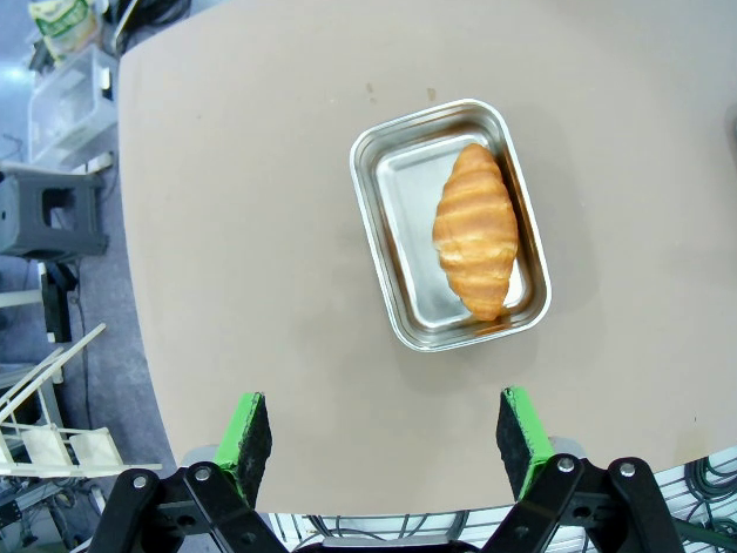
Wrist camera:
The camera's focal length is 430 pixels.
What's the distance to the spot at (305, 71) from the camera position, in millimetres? 394 mm
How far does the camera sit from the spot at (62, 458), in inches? 43 in
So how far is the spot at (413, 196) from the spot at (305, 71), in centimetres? 17 cm
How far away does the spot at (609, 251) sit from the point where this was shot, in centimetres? 34 cm
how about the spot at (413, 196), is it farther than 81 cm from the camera No
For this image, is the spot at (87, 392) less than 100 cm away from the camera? No
